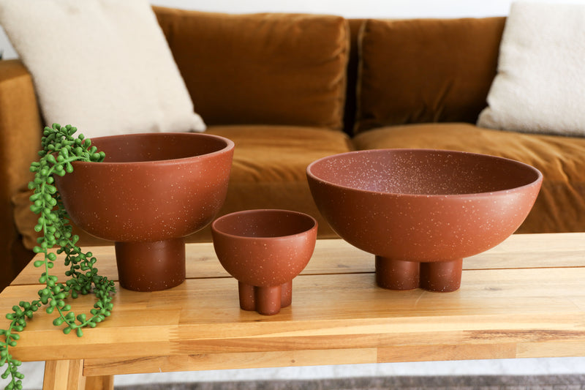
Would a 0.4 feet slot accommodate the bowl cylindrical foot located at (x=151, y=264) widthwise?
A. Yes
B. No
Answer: A.
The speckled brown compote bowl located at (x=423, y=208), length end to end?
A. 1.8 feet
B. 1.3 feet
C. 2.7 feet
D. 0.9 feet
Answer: D.
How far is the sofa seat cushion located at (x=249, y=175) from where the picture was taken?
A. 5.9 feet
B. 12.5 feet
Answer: A.
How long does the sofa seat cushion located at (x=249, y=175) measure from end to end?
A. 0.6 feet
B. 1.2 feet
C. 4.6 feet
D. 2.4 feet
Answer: D.
